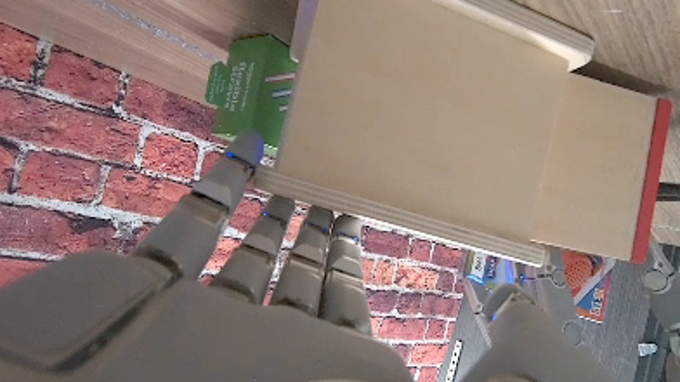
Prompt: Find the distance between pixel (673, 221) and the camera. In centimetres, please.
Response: 41.4 cm

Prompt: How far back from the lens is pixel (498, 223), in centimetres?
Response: 13.5 cm

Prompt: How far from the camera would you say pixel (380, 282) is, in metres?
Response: 1.013 m

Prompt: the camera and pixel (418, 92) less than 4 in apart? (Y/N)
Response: N

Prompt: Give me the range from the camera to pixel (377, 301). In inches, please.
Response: 39.9 in

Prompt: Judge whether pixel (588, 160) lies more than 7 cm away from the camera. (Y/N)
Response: Y

